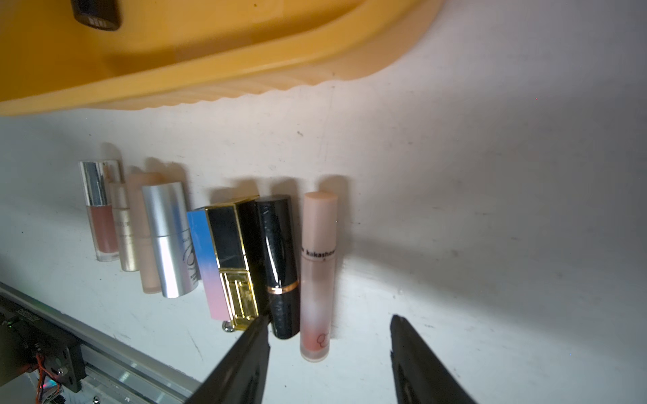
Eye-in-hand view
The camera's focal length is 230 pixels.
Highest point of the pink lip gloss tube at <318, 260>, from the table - 17 millimeters
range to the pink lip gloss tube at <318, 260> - 118 millimeters
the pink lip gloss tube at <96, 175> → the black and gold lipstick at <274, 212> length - 152 millimeters
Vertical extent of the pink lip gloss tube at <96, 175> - 19 millimeters
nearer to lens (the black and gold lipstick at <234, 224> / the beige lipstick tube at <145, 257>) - The black and gold lipstick
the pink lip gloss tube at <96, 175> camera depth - 168 millimeters
